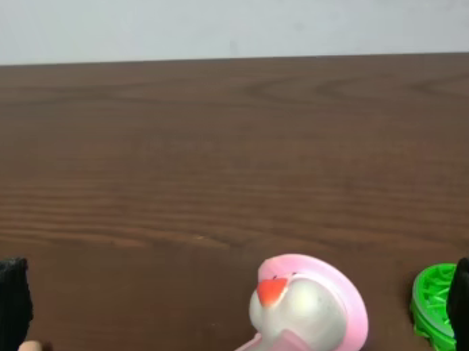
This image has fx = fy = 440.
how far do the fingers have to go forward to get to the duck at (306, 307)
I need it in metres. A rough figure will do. 0.09 metres
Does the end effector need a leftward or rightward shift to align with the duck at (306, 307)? right
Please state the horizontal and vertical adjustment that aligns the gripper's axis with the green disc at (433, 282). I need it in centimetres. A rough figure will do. right 12 centimetres and down 12 centimetres
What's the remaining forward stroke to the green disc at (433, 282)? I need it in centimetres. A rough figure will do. 12 centimetres
